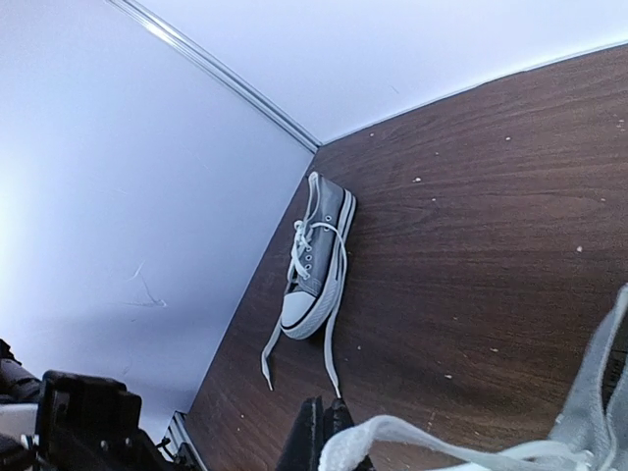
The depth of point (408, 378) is 29 centimeters.
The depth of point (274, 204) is 80 centimeters.
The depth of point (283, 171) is 82 centimeters.
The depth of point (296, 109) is 76 centimeters.
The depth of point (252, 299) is 63 centimeters.
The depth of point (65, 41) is 50 centimeters.
